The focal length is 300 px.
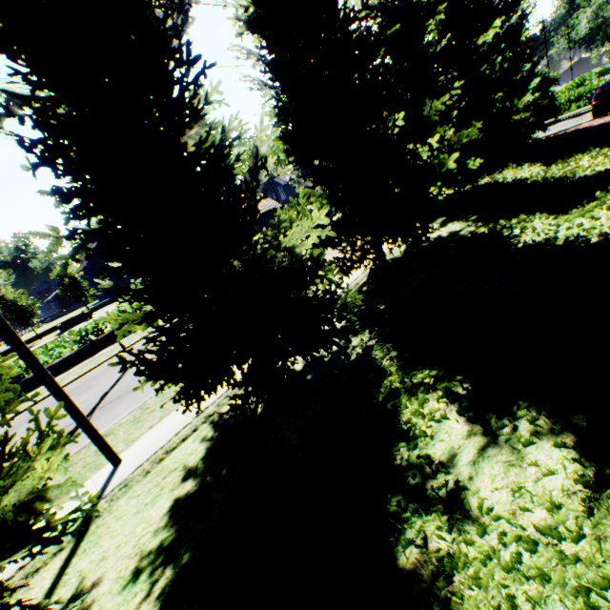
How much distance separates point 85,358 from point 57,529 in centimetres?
1815

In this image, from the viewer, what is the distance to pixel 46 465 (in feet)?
11.9

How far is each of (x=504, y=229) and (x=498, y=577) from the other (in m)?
7.68

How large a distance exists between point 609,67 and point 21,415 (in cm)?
10821

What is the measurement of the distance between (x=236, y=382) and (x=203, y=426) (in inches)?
86.4

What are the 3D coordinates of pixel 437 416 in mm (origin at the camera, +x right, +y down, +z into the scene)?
(1582, 1330, 3654)

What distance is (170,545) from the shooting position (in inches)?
176

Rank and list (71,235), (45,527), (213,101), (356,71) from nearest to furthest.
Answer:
(45,527)
(71,235)
(213,101)
(356,71)

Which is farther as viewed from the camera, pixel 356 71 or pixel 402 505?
pixel 356 71

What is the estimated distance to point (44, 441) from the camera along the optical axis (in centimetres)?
387

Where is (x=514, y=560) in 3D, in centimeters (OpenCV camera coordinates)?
(137, 167, 199)

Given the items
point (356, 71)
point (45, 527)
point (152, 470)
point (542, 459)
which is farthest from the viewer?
point (356, 71)

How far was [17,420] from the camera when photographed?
13.4 m

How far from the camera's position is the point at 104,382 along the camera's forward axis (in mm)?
13281

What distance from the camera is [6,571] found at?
17.9ft

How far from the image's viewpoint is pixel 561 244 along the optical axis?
5.49 metres

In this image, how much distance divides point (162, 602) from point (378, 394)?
371cm

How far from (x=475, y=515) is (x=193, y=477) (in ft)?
16.7

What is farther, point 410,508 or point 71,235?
point 71,235

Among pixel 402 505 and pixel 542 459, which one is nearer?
pixel 542 459

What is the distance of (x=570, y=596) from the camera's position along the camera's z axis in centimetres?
158

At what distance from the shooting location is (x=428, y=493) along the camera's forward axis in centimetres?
286

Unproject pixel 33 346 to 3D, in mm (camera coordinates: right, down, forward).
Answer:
(-33229, 5081, 37375)
